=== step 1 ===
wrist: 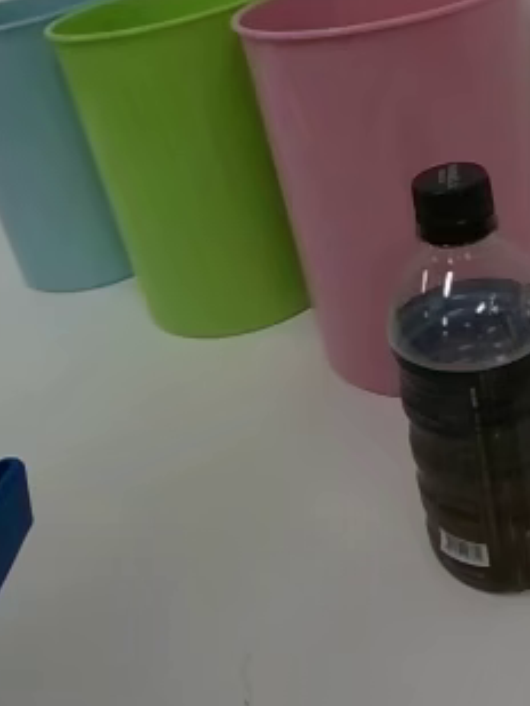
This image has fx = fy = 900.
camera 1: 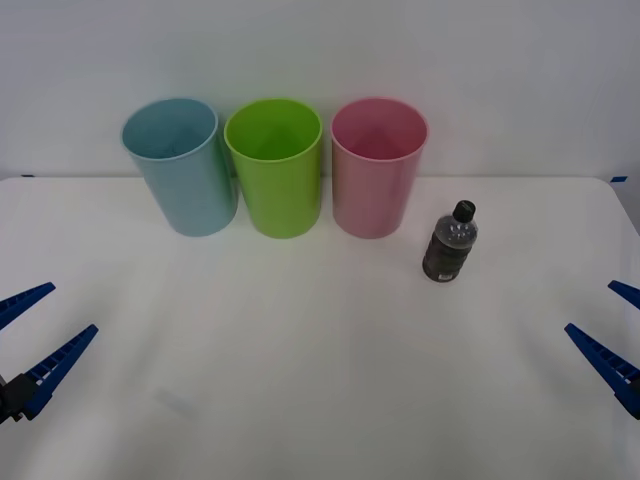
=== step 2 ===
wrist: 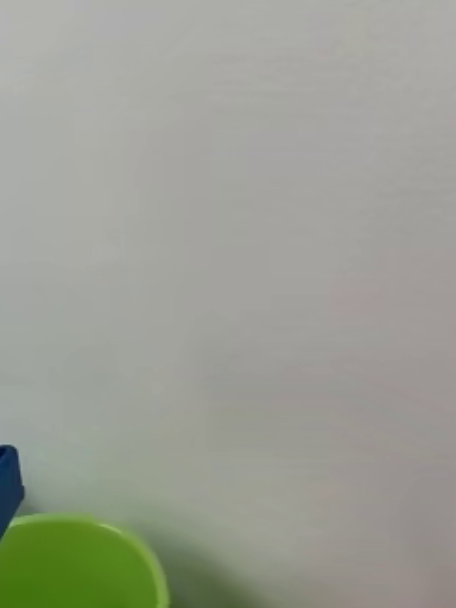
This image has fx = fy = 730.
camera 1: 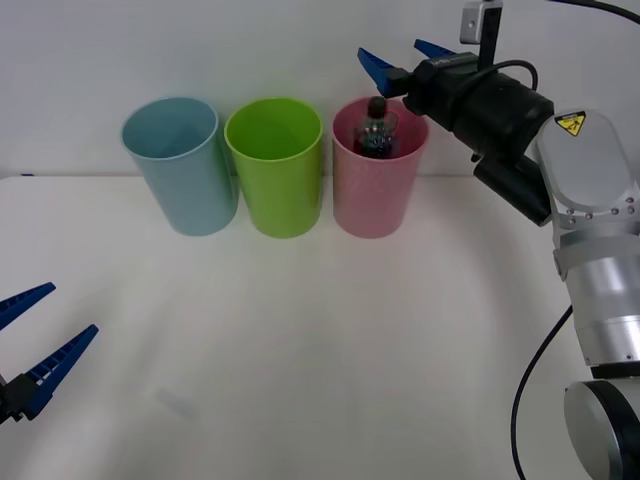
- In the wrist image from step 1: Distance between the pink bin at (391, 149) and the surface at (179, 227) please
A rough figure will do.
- It comes to 193 millimeters.
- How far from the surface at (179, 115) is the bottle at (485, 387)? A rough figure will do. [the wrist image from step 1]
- Straight line: 289 millimeters.
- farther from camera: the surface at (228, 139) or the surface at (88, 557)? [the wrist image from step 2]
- The surface at (88, 557) sits farther back.
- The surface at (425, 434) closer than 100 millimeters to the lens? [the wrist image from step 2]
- no
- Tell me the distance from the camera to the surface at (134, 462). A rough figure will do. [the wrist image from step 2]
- The surface at (134, 462) sits about 349 millimeters away.
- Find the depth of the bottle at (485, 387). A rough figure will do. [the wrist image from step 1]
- Depth: 336 millimeters.
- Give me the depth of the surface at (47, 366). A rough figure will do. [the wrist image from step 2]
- Roughly 362 millimeters from the viewpoint.
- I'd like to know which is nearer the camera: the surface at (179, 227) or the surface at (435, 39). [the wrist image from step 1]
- The surface at (435, 39) is closer to the camera.
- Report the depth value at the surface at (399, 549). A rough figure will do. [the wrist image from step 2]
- It's 265 millimeters away.
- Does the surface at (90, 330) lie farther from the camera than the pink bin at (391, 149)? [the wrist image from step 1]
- yes
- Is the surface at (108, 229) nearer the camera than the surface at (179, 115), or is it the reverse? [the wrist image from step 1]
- The surface at (179, 115) is closer to the camera.
